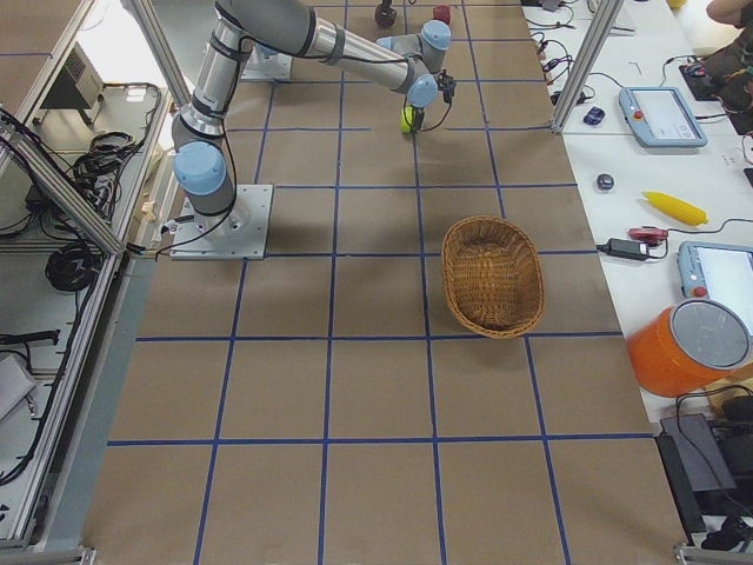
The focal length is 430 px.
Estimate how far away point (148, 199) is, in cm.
230.8
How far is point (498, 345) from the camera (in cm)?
105.1
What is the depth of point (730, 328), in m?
0.926
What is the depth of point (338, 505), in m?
0.885
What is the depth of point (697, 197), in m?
1.367
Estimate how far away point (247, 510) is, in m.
0.881
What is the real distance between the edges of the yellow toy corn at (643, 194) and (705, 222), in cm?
18.8
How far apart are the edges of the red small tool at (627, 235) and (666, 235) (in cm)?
10.2
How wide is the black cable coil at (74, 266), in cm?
22.2
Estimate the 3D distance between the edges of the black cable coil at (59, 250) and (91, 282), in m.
0.233
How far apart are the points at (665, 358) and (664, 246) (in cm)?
47.4
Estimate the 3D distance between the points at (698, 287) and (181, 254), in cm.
138.5
